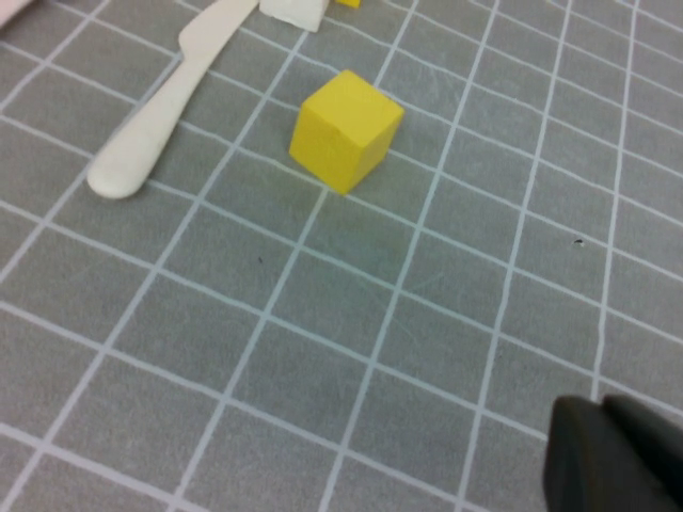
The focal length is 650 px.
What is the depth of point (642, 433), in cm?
9.9
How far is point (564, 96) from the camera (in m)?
0.394
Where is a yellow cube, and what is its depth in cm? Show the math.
Location: (347, 130)
Edge pixels: (312, 172), (374, 87)
Size in the image = sqrt((374 - 312)^2 + (172 - 87)^2) = 105 px
Real size: about 4.9 cm
Depth = focal length * real size / size in the image = 650 * 4.9 / 105 = 30.3 cm
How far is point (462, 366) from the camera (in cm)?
27.8
